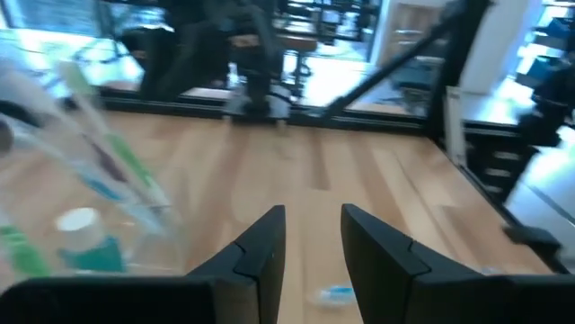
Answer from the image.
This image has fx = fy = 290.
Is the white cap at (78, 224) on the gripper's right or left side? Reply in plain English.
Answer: That's left.
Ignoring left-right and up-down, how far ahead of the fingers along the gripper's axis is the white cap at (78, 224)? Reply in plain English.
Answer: 6.5 centimetres more.
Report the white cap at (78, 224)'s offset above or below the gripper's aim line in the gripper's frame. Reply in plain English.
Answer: Target offset 4.5 centimetres down.
